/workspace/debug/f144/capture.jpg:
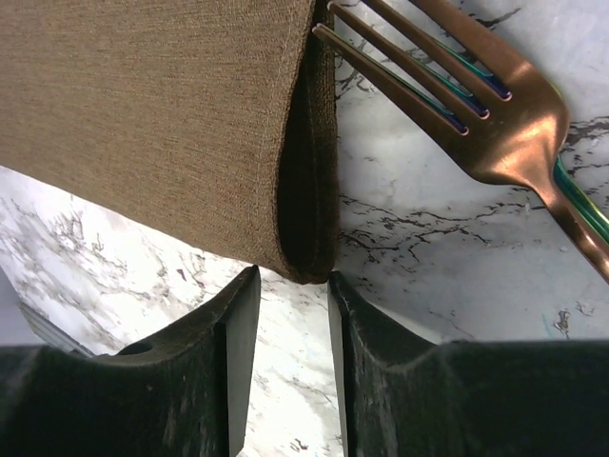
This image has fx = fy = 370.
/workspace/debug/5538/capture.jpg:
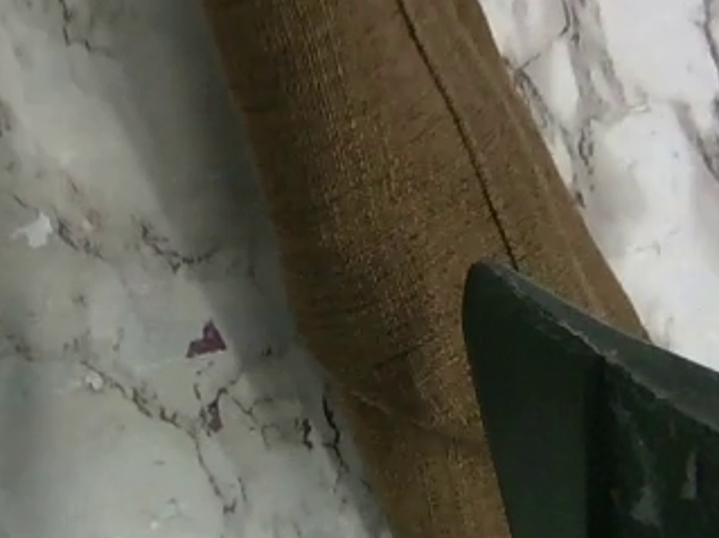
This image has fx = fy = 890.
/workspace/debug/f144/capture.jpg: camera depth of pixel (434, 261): 12.1 cm.
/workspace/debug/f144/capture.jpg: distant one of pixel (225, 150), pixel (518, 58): Pixel (225, 150).
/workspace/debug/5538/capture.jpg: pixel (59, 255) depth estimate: 19.1 cm.
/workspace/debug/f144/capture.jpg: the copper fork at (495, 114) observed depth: 8.7 cm.
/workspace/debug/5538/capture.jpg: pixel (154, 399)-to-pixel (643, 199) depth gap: 5.6 cm.
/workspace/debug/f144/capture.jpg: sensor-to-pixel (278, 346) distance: 20.3 cm.
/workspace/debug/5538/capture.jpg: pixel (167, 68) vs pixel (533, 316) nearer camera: Pixel (533, 316).
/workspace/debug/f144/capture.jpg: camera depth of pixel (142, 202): 17.8 cm.
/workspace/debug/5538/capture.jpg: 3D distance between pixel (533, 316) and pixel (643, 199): 14.7 cm.
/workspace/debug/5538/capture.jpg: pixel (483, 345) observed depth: 14.2 cm.
